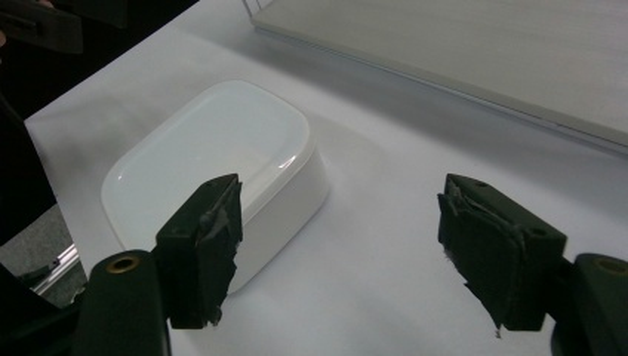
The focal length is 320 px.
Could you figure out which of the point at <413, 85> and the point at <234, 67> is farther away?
the point at <234, 67>
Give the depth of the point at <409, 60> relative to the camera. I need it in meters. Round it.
0.27 m
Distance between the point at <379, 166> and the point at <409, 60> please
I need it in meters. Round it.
0.10 m
